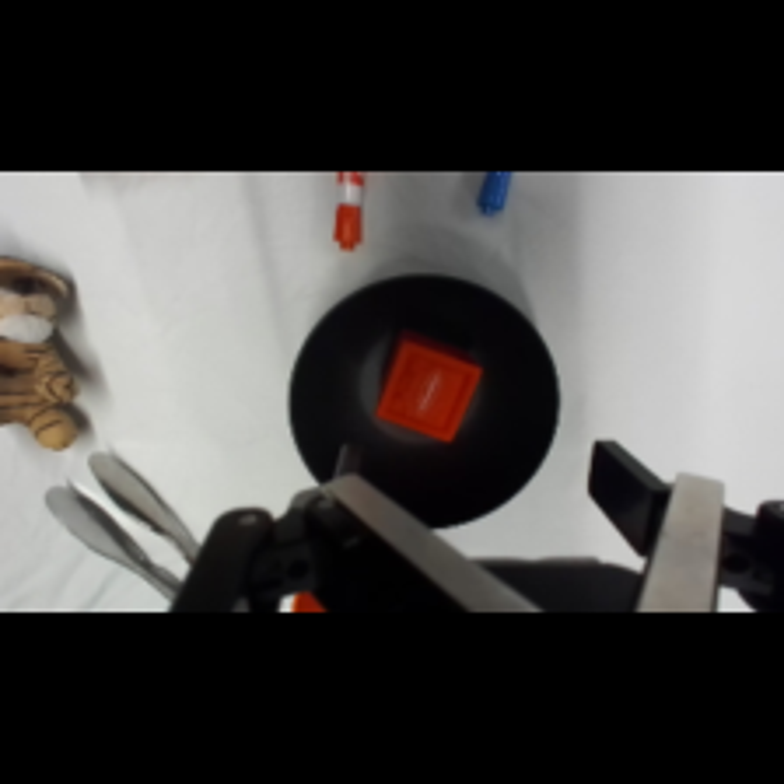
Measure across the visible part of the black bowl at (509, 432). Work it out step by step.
True span: about 17.6 cm
Edge pixels: (304, 345), (547, 444)
Span in the image = sqrt((547 - 304)^2 + (444 - 345)^2) = 262 px
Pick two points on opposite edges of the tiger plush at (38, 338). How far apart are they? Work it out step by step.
True span: about 12.8 cm
Edge pixels: (38, 267), (38, 439)
Span in the image = 439 - 267 = 172 px
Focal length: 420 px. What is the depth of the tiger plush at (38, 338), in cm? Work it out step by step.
Distance from the camera = focal length * true span / span in the image = 420 * 12.8 / 172 = 31.3 cm
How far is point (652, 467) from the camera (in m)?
0.352
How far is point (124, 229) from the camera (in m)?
0.306
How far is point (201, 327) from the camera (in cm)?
32.5
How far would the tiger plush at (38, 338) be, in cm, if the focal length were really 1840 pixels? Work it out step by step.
Distance from the camera = focal length * true span / span in the image = 1840 * 12.8 / 172 = 136.9 cm
